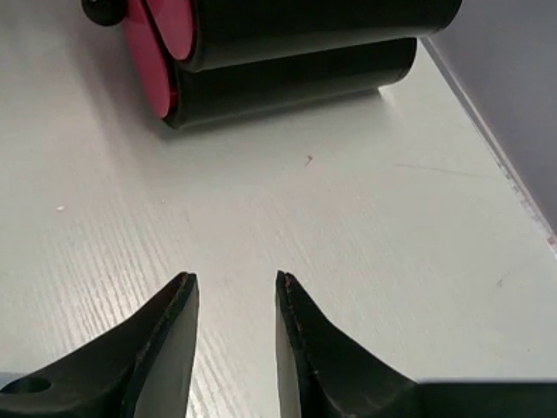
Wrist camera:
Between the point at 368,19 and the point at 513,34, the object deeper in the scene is the point at 513,34.
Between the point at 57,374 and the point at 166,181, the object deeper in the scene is the point at 166,181.
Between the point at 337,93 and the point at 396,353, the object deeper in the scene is the point at 337,93.
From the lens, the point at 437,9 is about 0.375 meters away.
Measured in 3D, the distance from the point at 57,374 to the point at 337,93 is 0.376 meters.
